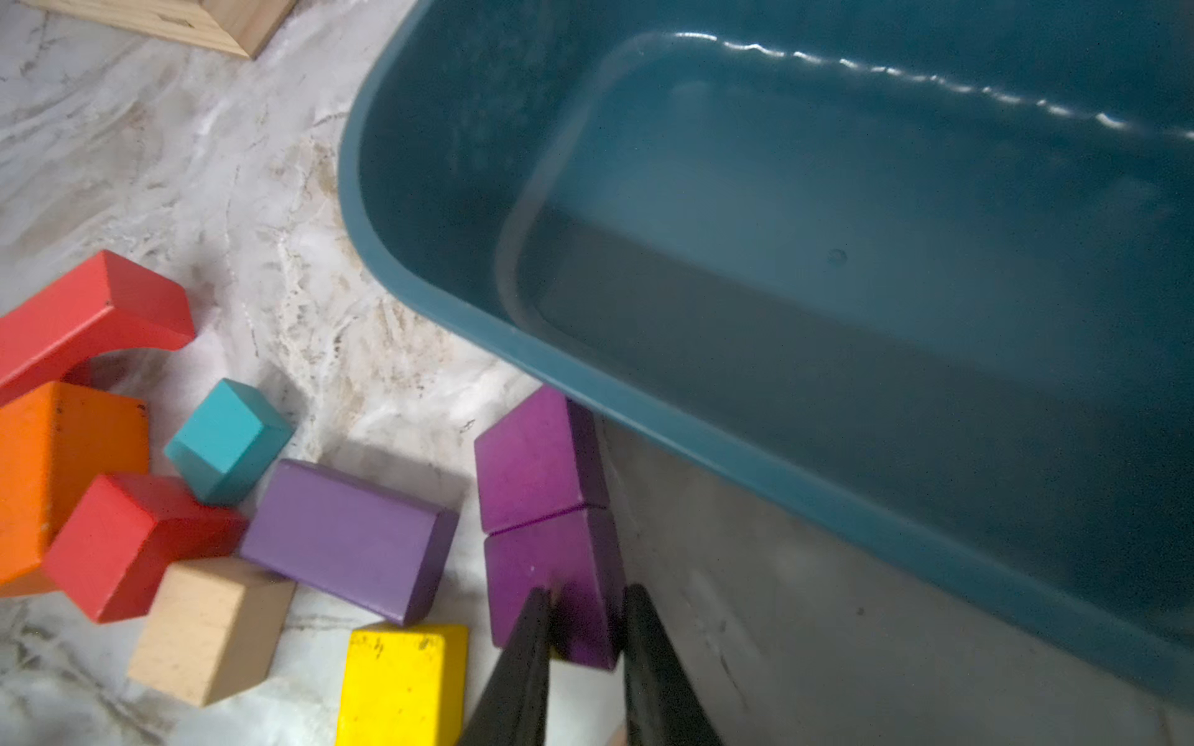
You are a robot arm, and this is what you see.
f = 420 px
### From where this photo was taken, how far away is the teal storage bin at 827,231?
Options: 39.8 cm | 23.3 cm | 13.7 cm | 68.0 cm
13.7 cm

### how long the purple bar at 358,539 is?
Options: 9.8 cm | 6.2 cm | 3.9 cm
6.2 cm

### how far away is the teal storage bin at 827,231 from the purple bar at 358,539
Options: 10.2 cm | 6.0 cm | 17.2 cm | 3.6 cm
17.2 cm

